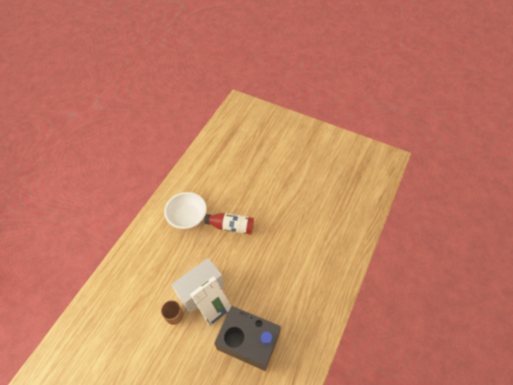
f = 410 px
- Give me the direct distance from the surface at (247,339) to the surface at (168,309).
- Approximately 24.0 cm.
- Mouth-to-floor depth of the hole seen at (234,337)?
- Approximately 5.7 cm.
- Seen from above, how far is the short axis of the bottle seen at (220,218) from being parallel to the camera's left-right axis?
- Approximately 79°.
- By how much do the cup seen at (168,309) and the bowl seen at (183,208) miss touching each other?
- Approximately 21.4 cm.
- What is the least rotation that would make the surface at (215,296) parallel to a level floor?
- Approximately 59°.
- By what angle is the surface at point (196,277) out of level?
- Approximately 0°.
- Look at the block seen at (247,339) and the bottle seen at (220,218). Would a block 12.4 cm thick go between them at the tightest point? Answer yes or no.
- Yes.
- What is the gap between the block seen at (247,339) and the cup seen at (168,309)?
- Approximately 11.4 cm.
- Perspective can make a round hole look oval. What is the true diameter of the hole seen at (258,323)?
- Approximately 1.8 cm.
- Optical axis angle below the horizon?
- Approximately 57°.
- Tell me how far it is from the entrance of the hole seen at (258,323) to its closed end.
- Approximately 1.9 cm.
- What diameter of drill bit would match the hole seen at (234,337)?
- Approximately 4.8 cm.
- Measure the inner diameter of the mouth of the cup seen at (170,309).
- Approximately 4.6 cm.
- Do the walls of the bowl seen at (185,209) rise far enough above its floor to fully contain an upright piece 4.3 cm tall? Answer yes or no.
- No.
